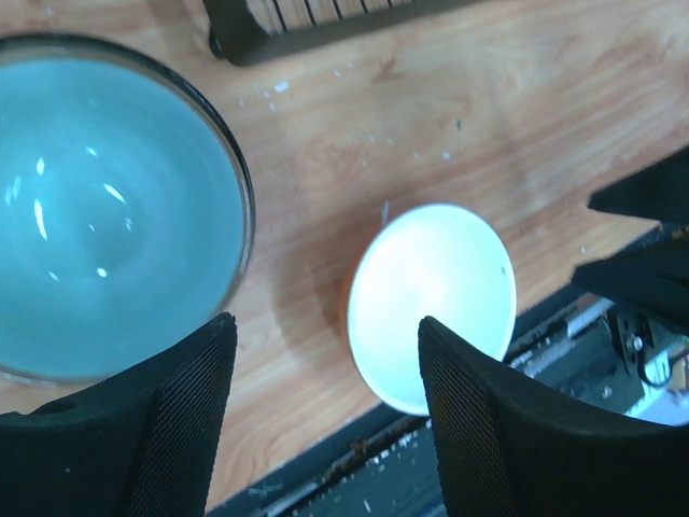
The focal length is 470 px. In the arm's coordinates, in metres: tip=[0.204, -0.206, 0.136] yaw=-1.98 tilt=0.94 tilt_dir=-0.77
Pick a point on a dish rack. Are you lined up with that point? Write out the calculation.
Dish rack: at (241, 38)
Going straight down, the gripper lands at: (229, 291)
Gap right in the picture ≈ -0.008 m (measured in the arm's xy plane; from this camera angle, the point appears right of the landing spot)
Gap up in the picture ≈ 0.121 m
Picture right, in the arm's axes = (cos(yaw), sin(yaw)) = (cos(-1.98), sin(-1.98)) = (-0.398, -0.917)
Picture up, in the arm's axes = (-sin(yaw), cos(yaw)) = (0.917, -0.398)
Move = gap right · picture right + gap up · picture up = -0.008 · (-0.398, -0.917) + 0.121 · (0.917, -0.398) = (0.114, -0.041) m
Target = tip + move = (0.204, -0.206) + (0.114, -0.041) = (0.318, -0.247) m
Length of the move = √(0.114² + (-0.041)²) = 0.121 m
Lined up (within 0.02 m)? 0.121 ≥ 0.02, so no
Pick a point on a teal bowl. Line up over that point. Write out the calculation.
Teal bowl: at (58, 207)
Going straight down, the gripper lands at: (229, 291)
Gap right in the picture ≈ -0.082 m
Gap up in the picture ≈ 0.039 m
Picture right, in the arm's axes = (cos(yaw), sin(yaw)) = (cos(-1.98), sin(-1.98)) = (-0.398, -0.917)
Picture up, in the arm's axes = (-sin(yaw), cos(yaw)) = (0.917, -0.398)
Move = gap right · picture right + gap up · picture up = -0.082 · (-0.398, -0.917) + 0.039 · (0.917, -0.398) = (0.068, 0.060) m
Target = tip + move = (0.204, -0.206) + (0.068, 0.060) = (0.272, -0.146) m
Length of the move = √(0.068² + 0.060²) = 0.091 m
Already lined up (within 0.02 m)? 0.091 ≥ 0.02, so no
